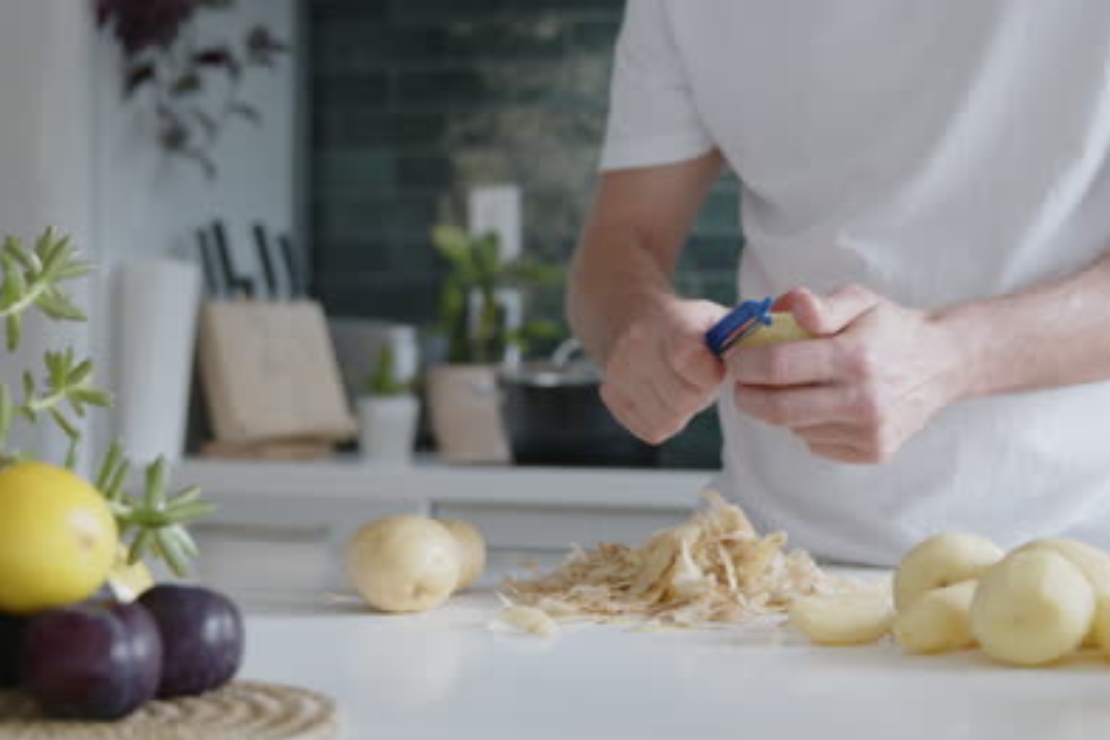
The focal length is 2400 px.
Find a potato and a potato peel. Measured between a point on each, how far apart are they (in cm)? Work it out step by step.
Potato: at (1032, 608), depth ≈ 126.7 cm
Potato peel: at (682, 577), depth ≈ 145.8 cm
Difference across the image ≈ 18.3 cm
Depth difference = 145.8 - 126.7 = 19.1 cm
Straight-line distance = √(difference across the image² + depth difference²) = √(18.3² + 19.1²) = 26.5 cm
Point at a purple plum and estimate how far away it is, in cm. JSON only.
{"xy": [91, 659], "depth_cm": 106.1}
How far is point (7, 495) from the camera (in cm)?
108.9
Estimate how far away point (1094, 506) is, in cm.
186.3
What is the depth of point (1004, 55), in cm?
188.3
